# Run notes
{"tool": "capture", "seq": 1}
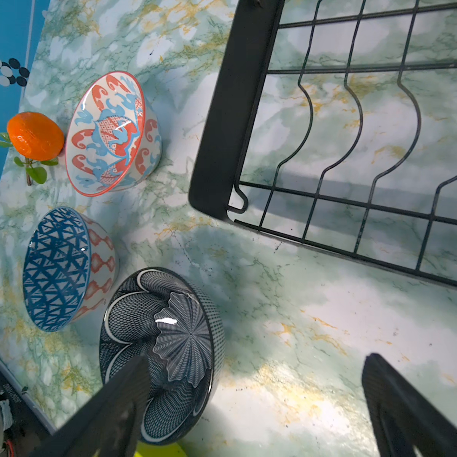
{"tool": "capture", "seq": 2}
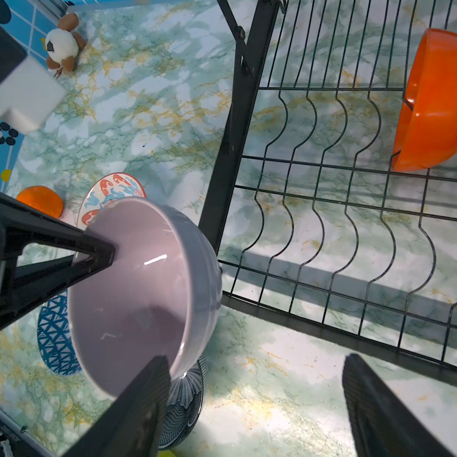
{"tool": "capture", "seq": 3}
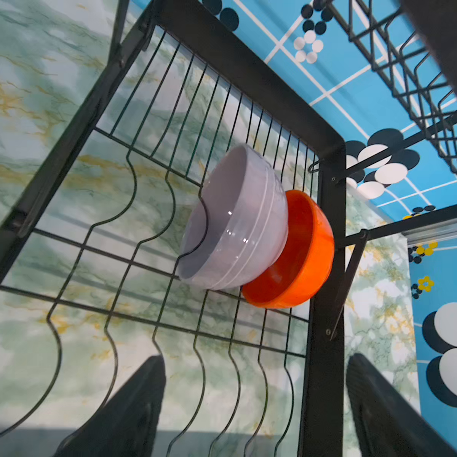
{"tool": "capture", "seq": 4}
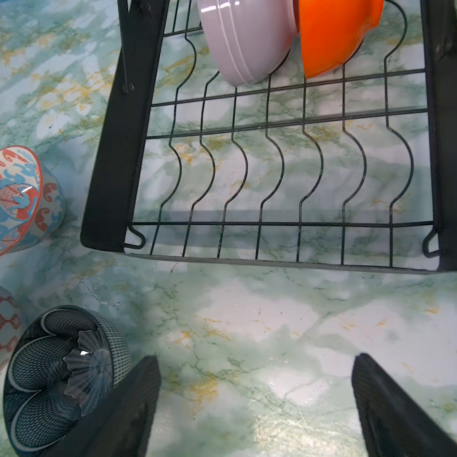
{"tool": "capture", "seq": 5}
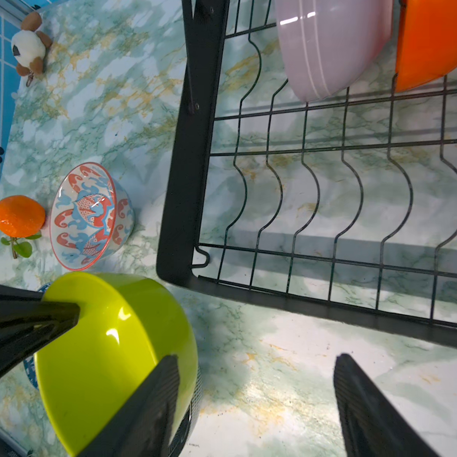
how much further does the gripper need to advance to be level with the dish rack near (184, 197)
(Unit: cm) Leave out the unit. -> 17.0
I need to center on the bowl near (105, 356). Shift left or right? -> left
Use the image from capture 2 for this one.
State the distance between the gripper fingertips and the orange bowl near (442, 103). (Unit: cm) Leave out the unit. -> 21.7
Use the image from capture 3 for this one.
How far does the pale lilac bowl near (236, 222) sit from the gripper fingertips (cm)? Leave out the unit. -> 8.7
